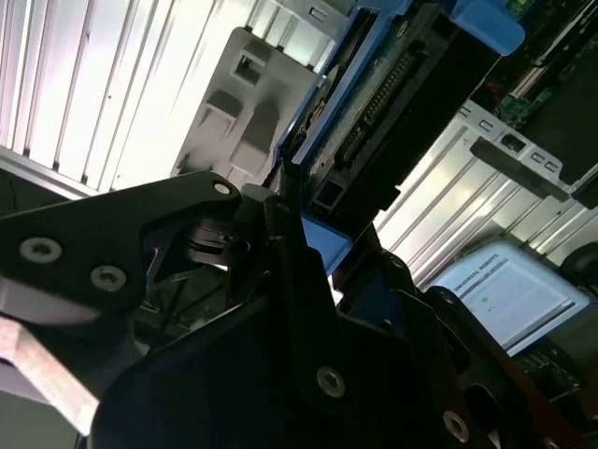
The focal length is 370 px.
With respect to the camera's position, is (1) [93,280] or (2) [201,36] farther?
(2) [201,36]

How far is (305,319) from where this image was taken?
74mm

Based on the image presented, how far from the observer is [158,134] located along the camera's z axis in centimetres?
48.1

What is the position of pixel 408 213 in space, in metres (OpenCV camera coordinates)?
(0.158, -0.013, 0.526)

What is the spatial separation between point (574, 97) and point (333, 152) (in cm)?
37.5

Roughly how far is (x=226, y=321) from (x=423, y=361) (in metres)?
0.043

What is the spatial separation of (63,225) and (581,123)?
0.416 m

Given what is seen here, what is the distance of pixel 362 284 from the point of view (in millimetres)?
125

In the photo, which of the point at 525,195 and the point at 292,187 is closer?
the point at 292,187

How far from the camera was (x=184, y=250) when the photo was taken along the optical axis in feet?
0.339

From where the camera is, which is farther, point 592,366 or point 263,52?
point 592,366

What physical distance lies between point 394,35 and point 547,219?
51.8 centimetres

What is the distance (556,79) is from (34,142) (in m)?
0.647

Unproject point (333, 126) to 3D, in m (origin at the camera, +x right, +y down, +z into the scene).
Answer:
(0.013, -0.036, 0.138)

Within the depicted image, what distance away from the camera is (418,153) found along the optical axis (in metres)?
0.114

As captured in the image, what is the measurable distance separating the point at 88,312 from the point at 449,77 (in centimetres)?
10.3

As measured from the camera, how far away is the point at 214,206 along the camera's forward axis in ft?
0.328

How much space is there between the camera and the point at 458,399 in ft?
0.242

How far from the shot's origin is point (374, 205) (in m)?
0.123

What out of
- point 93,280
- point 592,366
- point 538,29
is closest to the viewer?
point 93,280

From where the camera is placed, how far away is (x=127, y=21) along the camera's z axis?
41.0cm

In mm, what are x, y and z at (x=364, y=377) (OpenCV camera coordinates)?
(14, 31, 75)

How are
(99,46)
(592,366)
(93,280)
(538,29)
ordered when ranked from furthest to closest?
1. (592,366)
2. (99,46)
3. (538,29)
4. (93,280)
